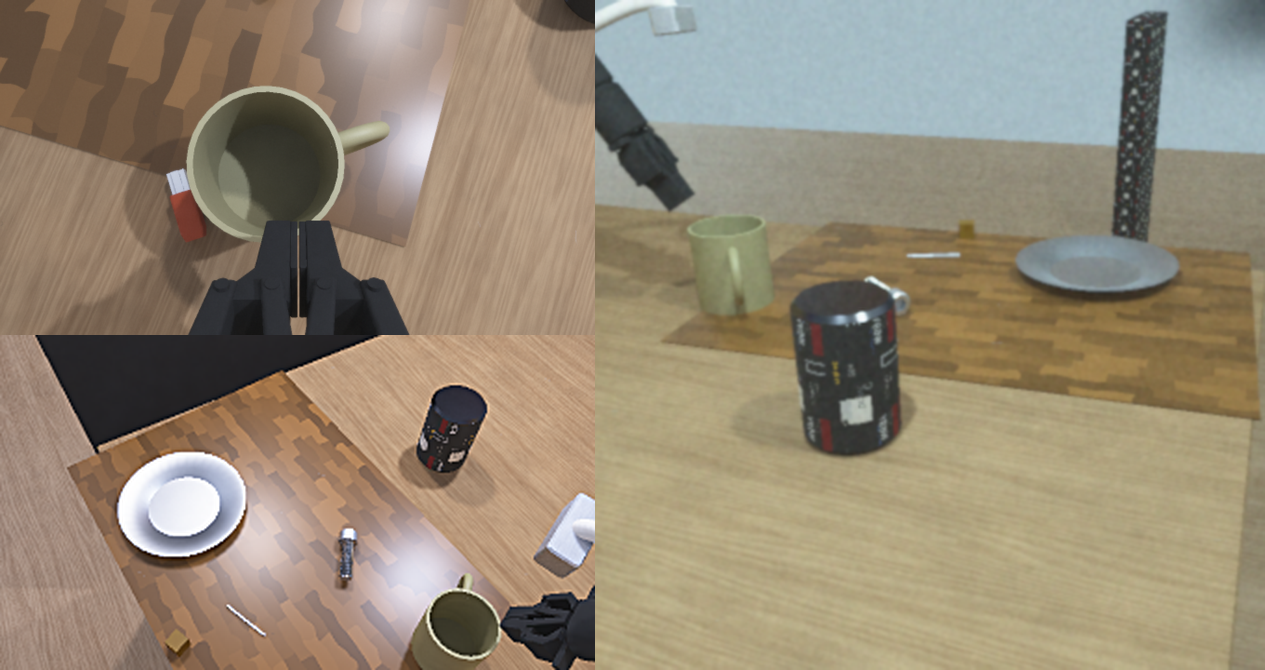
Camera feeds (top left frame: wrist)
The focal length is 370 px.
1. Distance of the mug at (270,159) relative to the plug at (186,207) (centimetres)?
6.4 centimetres
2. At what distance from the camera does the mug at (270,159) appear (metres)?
0.259 metres
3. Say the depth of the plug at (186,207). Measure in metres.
0.243 metres
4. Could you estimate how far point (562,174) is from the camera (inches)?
10.9 inches
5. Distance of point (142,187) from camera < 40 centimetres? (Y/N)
Y
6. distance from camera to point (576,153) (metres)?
0.278 metres
